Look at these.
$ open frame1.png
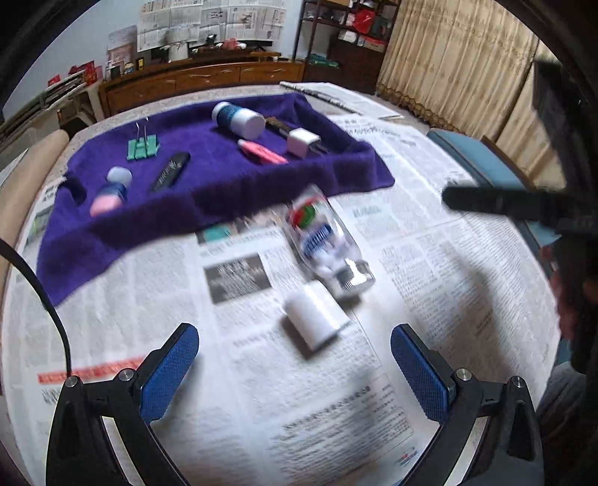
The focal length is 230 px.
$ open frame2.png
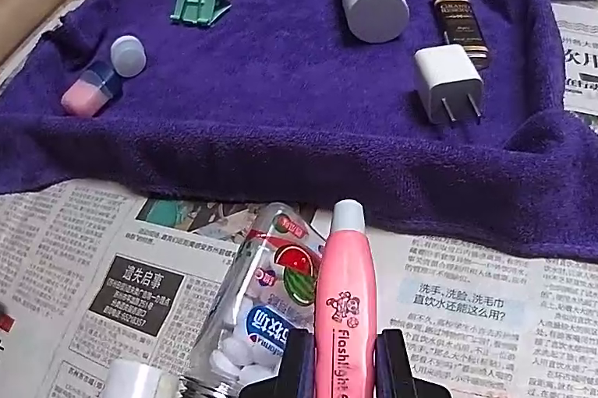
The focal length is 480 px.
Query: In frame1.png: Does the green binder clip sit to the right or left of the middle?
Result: Left
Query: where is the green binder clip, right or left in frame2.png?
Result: Left
